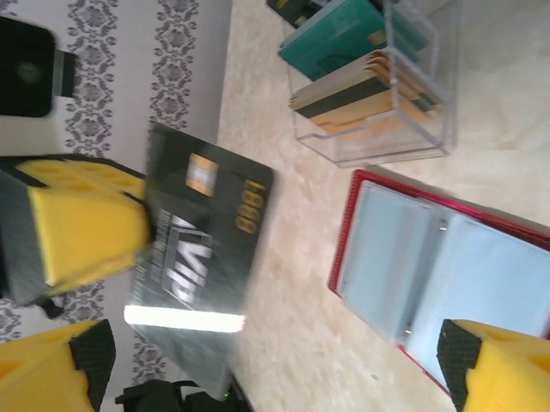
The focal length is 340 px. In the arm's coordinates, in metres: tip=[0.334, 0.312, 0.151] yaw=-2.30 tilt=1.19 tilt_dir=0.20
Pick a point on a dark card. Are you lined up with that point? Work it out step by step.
Dark card: at (202, 249)
Where the gripper would land if lowered vertically: (529, 304)
Error right in the image: about -0.022 m
Error up in the image: about 0.025 m
Image right, in the arm's axes = (cos(yaw), sin(yaw)) = (cos(-2.30), sin(-2.30)) = (-0.666, -0.746)
Image up, in the arm's axes = (-sin(yaw), cos(yaw)) = (0.746, -0.666)
Move = error right * image right + error up * image up = -0.022 * (-0.666, -0.746) + 0.025 * (0.746, -0.666) = (0.033, 0.000) m
Goal = tip + move = (0.334, 0.312) + (0.033, 0.000) = (0.367, 0.312) m
Distance to move = sqrt(0.033^2 + 0.000^2) = 0.033 m
Lined up (within 0.02 m)? 0.033 >= 0.02, so no
